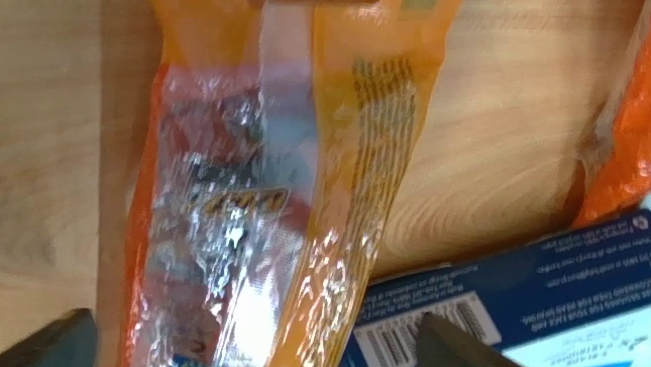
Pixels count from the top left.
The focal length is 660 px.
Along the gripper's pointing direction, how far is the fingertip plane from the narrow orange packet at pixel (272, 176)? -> It's 1.3 cm.
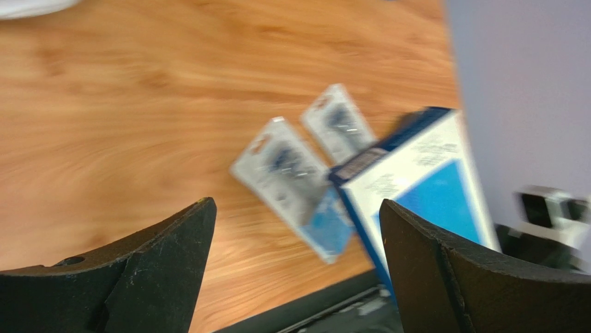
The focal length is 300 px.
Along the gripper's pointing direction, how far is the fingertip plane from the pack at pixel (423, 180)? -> It's 7.8 cm.
